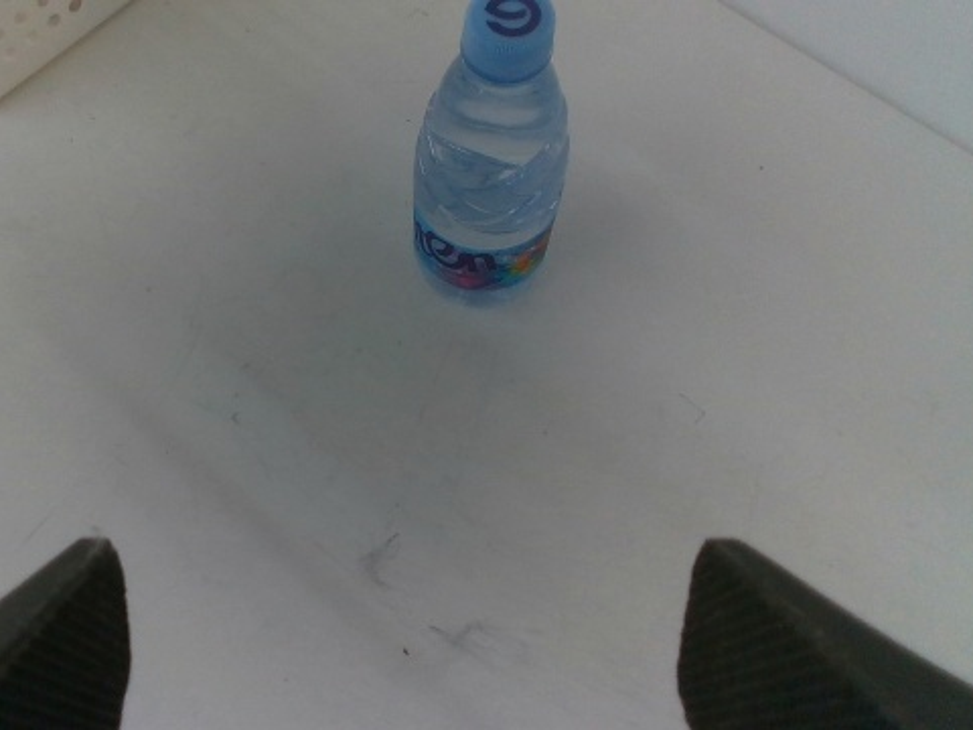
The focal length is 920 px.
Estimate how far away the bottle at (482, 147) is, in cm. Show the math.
True span ≈ 5.8 cm
Opposite edges: (416, 147), (568, 147)
Span in pixels = 568 - 416 = 152 px
Distance from the camera = focal length × true span / span in pixels = 920 × 5.8 / 152 = 35.1 cm
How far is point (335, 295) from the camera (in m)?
0.45
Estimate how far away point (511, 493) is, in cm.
40.8
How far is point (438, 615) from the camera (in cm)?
38.7
